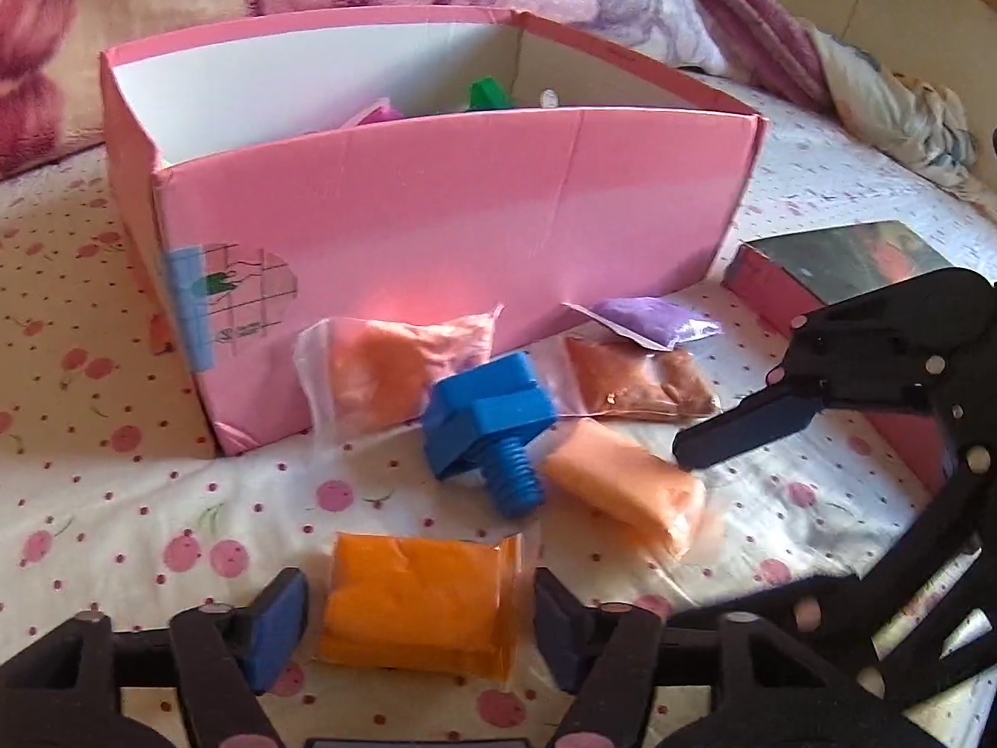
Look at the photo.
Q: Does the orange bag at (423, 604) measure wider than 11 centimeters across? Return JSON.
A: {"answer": false}
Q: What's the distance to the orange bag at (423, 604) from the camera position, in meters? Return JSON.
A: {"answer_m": 0.142}
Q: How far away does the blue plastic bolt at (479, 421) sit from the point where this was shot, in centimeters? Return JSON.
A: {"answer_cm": 17.3}
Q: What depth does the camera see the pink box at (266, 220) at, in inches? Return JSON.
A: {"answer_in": 5.3}
